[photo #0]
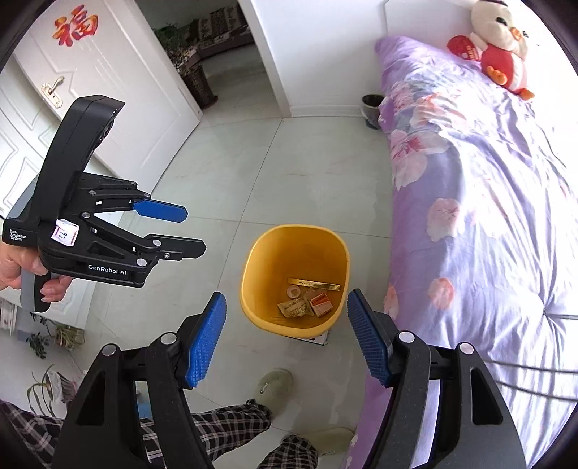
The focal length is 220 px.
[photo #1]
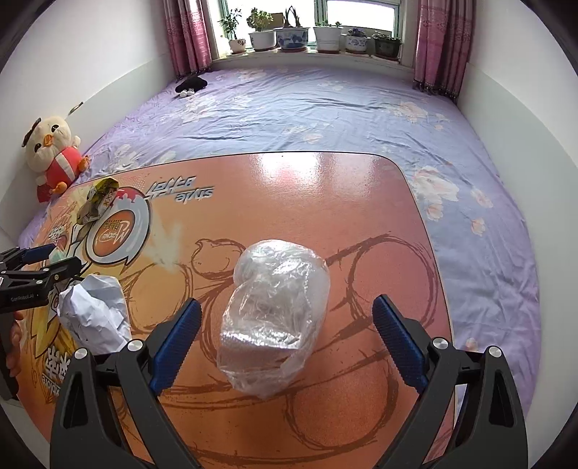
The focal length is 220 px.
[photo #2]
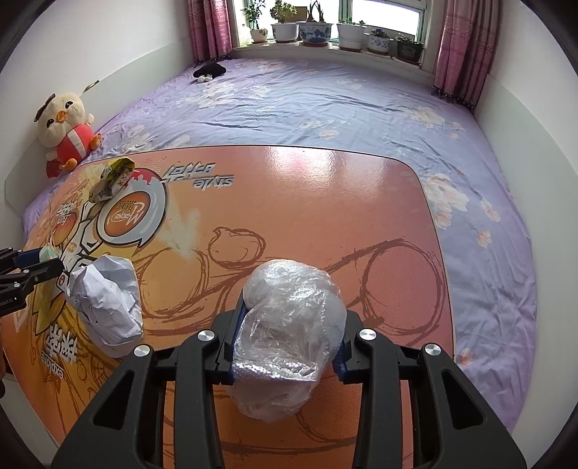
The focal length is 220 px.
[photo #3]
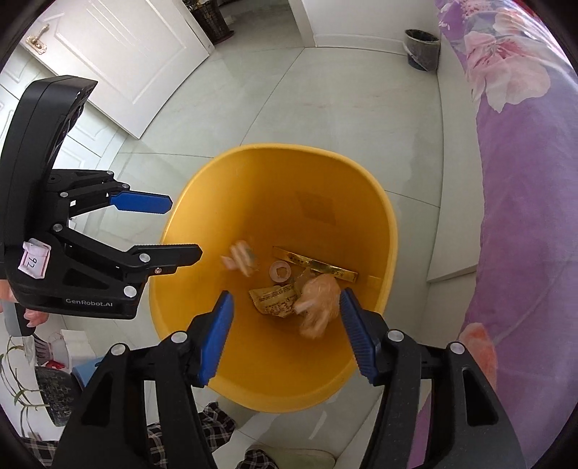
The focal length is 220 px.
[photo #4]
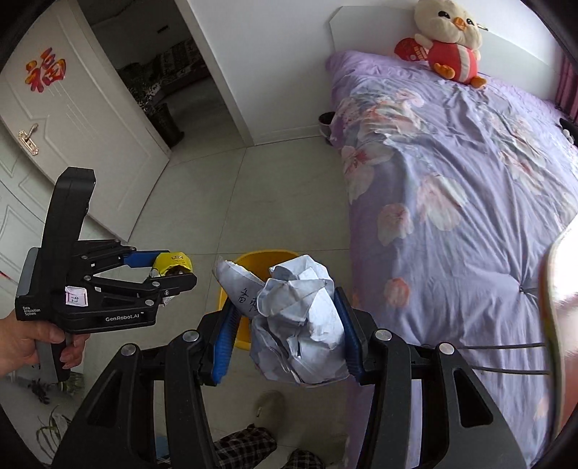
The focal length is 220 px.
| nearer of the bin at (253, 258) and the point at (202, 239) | the bin at (253, 258) |
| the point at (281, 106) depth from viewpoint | 110.3 centimeters |
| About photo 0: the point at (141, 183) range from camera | 118.9 centimeters |
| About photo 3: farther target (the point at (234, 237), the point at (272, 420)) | the point at (272, 420) |
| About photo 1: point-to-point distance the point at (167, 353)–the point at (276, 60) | 172.9 centimeters |
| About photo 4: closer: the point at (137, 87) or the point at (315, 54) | the point at (315, 54) |
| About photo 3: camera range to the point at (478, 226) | 24.1 centimeters |
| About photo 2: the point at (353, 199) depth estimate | 17.5 centimeters |
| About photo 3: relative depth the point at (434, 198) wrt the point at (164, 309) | 29.7 centimeters |
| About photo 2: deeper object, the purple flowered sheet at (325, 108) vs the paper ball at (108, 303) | the purple flowered sheet |
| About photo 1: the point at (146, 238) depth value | 16.5 centimeters |
